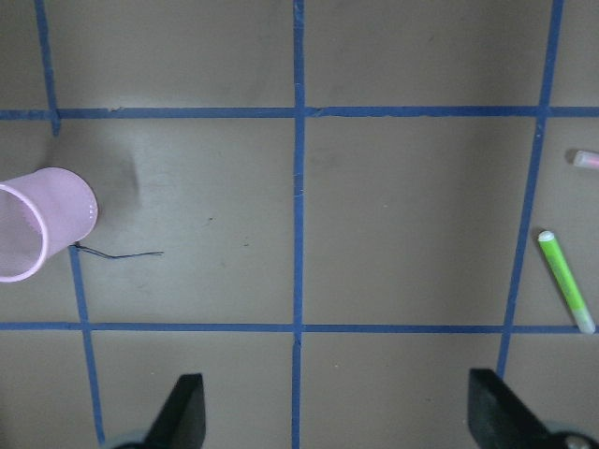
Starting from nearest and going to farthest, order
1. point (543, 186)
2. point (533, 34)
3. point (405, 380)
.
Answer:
point (533, 34) < point (543, 186) < point (405, 380)

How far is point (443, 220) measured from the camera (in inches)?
18.11

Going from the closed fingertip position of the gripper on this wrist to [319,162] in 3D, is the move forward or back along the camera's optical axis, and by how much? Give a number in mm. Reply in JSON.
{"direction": "forward", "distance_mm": 285}

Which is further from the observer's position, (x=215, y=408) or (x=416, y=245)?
(x=215, y=408)

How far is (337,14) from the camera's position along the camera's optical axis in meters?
0.405

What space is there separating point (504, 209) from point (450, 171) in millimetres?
72

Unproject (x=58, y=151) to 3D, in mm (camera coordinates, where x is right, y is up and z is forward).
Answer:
(-250, 76, 447)

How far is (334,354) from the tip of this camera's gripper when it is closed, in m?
0.363

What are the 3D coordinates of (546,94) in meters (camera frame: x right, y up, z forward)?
(0.237, 0.126, 0.421)

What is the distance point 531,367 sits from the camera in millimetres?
509

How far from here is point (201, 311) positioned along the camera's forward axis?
0.497 m

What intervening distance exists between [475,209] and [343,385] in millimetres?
256

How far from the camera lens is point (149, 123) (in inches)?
17.21

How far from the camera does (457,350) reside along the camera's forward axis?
1.654 ft

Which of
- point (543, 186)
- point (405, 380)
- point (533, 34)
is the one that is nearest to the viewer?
point (533, 34)

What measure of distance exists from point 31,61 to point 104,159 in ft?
0.372

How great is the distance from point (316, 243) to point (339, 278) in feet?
0.156

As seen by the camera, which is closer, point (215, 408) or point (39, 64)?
point (39, 64)

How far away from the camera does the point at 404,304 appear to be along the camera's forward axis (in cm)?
48.9

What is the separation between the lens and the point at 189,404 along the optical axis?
0.127m

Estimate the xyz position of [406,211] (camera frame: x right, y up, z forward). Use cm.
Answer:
(11.1, 1.3, 45.8)

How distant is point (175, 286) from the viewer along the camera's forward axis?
0.489 meters

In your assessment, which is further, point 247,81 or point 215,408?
point 215,408

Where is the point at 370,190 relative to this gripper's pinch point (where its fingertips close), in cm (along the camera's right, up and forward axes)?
(6.0, 9.3, 29.2)

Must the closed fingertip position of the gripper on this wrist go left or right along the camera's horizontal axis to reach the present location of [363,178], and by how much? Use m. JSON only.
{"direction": "right", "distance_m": 0.052}

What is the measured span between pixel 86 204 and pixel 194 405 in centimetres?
37.6

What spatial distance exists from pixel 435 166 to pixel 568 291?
0.201m
